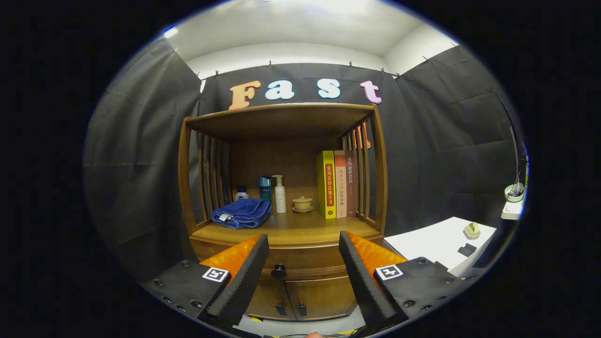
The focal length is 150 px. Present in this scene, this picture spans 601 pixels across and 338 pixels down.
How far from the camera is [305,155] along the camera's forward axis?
2.324ft

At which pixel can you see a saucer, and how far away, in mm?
(303, 211), 614 mm

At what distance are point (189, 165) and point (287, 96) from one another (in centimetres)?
104.3

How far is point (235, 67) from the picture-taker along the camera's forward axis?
1.168m

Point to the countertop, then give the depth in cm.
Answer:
(286,230), 44.0 cm

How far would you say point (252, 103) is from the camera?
3.744 ft

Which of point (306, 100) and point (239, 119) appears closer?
point (239, 119)

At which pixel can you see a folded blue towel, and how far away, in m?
(242, 213), 0.452 m

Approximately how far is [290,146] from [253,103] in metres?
0.801

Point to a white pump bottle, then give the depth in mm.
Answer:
[280, 193], 643 mm

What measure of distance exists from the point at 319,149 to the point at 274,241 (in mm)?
505

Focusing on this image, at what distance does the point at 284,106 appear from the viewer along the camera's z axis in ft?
1.214

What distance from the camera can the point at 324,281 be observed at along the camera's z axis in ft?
1.077

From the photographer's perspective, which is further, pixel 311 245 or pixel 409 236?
pixel 409 236

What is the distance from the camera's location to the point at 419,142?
3.657 ft

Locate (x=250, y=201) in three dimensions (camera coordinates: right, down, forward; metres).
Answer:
(-0.195, 0.109, 0.520)

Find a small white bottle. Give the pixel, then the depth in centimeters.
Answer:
[241,193], 64.6 centimeters

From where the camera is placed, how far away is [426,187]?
3.584ft

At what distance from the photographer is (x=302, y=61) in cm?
120.5

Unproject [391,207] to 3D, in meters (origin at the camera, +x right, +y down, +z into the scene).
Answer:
(0.720, 0.309, 1.105)

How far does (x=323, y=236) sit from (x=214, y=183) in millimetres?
470

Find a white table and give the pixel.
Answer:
[436,243]

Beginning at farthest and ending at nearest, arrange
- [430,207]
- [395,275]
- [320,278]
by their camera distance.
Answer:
[430,207]
[320,278]
[395,275]
